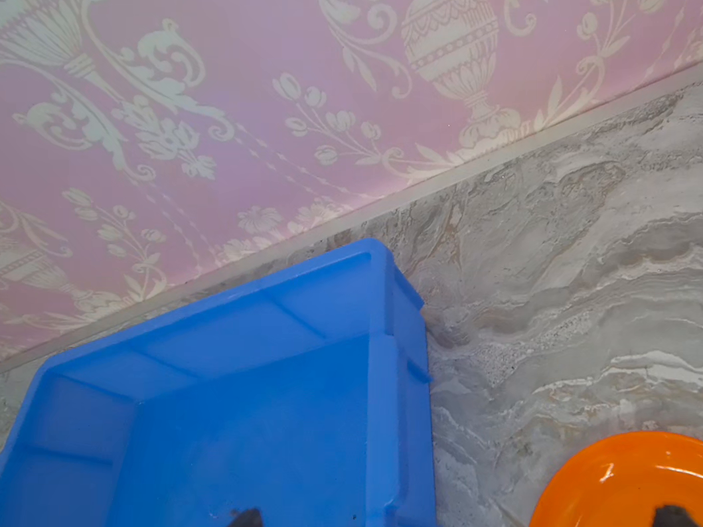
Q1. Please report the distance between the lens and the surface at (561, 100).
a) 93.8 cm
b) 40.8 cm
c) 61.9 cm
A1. b)

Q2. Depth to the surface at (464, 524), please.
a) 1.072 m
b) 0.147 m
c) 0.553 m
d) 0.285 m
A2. d)

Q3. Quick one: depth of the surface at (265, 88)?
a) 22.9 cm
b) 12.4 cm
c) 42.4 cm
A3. c)

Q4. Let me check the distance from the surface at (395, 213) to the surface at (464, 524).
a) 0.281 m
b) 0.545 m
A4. a)

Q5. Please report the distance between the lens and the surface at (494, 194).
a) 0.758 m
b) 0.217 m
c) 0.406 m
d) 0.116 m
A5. c)

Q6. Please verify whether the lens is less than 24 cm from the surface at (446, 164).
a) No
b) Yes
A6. a)

